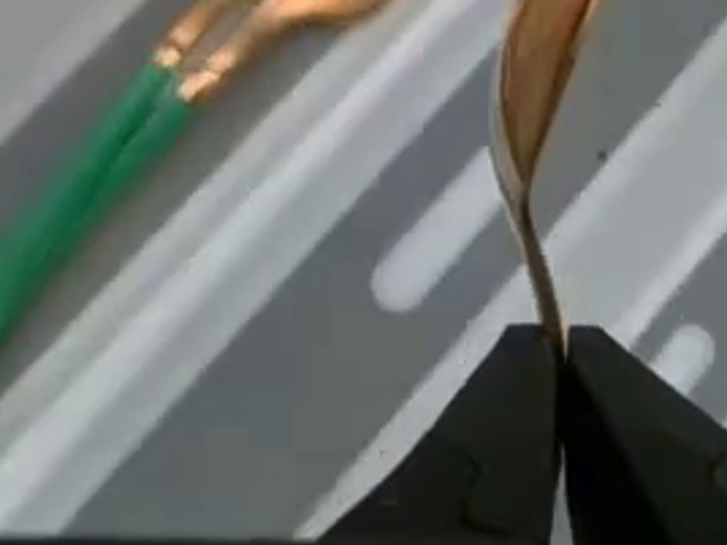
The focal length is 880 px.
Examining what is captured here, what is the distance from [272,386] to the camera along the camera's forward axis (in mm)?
177

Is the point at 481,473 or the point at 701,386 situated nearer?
the point at 481,473

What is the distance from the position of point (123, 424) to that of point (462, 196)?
3.07 inches

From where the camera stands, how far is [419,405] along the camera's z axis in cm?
18.0

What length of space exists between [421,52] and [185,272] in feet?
0.21

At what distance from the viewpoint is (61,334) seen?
174 millimetres

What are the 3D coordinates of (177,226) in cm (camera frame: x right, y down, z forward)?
(-3.5, -0.9, 17.5)

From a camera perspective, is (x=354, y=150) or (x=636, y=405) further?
(x=354, y=150)

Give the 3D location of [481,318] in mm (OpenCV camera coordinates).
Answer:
(25, 9, 181)

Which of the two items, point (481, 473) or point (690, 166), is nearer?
point (481, 473)

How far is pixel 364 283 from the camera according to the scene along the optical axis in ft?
0.59

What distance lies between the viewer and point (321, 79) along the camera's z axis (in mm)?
177

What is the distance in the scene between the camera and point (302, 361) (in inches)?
6.98

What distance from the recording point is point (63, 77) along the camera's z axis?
176 mm

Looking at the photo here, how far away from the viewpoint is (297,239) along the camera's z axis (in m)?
0.18

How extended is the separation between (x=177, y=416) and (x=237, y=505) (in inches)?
0.81

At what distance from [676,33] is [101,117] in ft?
0.39

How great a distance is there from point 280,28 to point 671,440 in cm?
12.7

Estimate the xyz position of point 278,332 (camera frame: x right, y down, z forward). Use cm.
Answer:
(-1.6, 1.1, 17.7)

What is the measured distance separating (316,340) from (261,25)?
6.3cm

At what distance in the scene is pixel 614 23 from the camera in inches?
7.03
